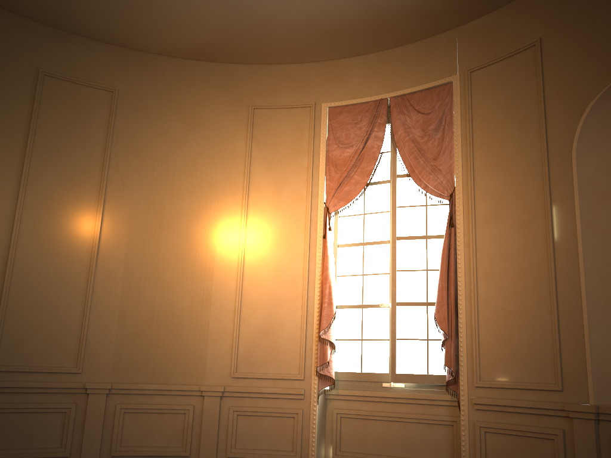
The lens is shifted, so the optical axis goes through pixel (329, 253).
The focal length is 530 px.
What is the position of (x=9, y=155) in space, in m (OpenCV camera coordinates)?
(-2.90, -0.89, 4.78)

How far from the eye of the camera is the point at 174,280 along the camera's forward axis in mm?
5147

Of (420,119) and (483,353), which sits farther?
(420,119)

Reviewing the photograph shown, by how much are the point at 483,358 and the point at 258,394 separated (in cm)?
207

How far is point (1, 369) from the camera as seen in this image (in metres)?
4.47

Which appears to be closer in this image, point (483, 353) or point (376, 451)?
point (483, 353)

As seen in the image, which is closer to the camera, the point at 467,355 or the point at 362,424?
the point at 467,355

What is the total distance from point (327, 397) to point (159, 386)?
1569mm

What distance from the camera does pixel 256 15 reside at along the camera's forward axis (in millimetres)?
4916

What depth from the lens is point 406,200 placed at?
506 cm

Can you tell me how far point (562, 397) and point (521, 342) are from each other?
49cm

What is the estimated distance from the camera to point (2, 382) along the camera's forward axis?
14.6 feet

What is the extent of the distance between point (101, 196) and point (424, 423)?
368 cm

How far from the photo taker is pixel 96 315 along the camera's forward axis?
490cm

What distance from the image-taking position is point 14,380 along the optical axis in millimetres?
4520

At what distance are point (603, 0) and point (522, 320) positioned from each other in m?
2.46

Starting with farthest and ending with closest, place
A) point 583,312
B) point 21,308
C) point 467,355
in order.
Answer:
point 21,308
point 467,355
point 583,312

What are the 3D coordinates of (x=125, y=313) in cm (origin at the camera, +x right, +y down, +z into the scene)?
(-193, 57, 498)

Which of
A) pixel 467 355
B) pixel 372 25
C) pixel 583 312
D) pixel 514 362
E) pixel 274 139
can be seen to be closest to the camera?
pixel 583 312

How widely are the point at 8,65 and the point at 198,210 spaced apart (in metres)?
2.15

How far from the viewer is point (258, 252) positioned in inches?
207

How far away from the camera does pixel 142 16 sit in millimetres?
4994

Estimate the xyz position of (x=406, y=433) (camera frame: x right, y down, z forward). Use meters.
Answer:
(0.68, 1.60, 4.68)
